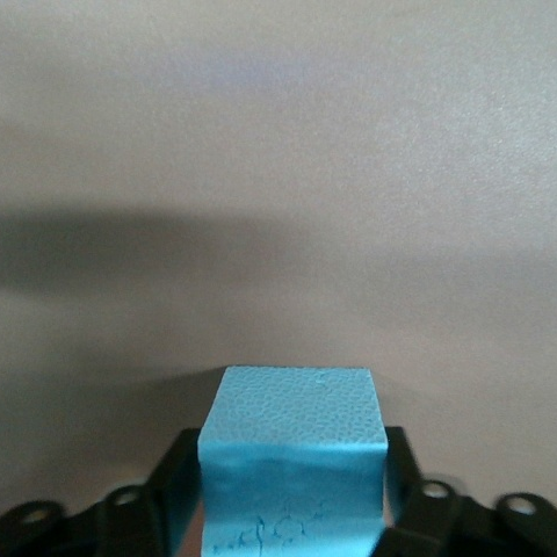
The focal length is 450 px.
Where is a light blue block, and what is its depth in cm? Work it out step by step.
Pixel: (293, 440)
Edges: (201, 461), (383, 461)
Size in the image = 383 - 201 = 182 px
True size ~ 5.4 cm
Distance from the camera = focal length * true size / size in the image = 450 * 5.4 / 182 = 13.4 cm
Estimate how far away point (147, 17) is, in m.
0.157
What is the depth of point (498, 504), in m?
0.105
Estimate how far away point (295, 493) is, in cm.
13.3
